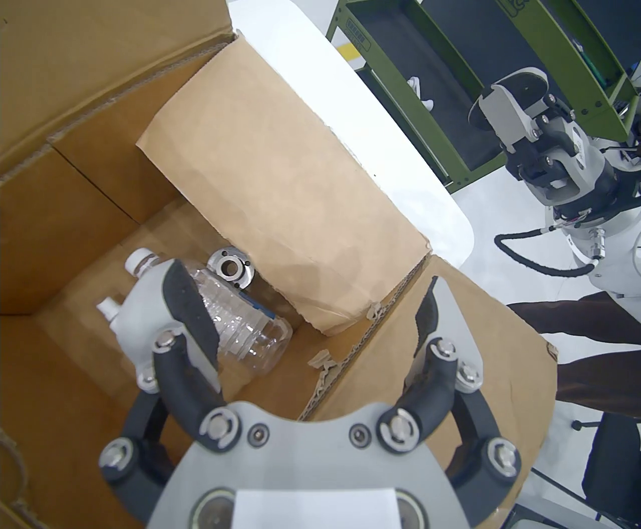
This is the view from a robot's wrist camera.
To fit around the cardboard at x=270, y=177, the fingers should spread 11.3 cm.
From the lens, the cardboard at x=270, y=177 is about 17.9 cm away.
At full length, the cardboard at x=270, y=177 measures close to 22.4 cm.
